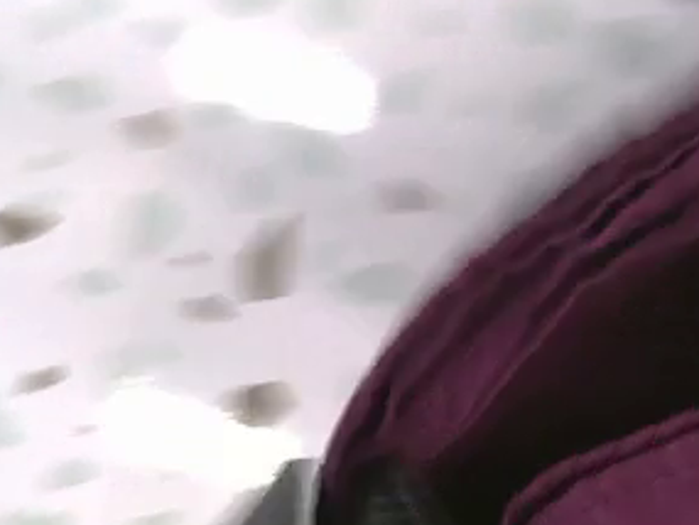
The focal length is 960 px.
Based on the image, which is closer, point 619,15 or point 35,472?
point 619,15

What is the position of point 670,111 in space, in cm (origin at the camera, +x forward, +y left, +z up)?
(26.9, -9.1, 4.3)

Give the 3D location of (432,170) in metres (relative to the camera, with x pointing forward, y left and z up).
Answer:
(0.278, -0.024, 0.026)

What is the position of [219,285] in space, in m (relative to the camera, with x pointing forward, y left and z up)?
(0.289, 0.039, -0.007)

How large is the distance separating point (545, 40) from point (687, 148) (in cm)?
5.1

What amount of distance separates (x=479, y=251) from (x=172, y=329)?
95 mm

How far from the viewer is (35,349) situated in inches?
11.69

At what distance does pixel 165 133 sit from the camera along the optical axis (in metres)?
0.29

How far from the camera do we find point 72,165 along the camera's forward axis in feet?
0.95

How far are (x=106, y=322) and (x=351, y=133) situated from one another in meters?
0.09

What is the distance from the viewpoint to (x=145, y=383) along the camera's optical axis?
0.29 meters

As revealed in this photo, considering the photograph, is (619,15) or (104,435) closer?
(619,15)

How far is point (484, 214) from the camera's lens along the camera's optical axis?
10.92 inches

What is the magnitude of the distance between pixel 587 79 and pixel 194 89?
0.11m

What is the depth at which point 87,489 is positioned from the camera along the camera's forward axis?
300 millimetres

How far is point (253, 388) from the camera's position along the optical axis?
29.1 cm

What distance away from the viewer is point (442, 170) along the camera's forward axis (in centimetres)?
27.8

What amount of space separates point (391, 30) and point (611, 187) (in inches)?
3.01

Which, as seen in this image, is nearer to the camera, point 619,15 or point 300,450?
point 619,15

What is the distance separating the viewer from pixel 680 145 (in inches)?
10.18

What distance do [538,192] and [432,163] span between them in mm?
32
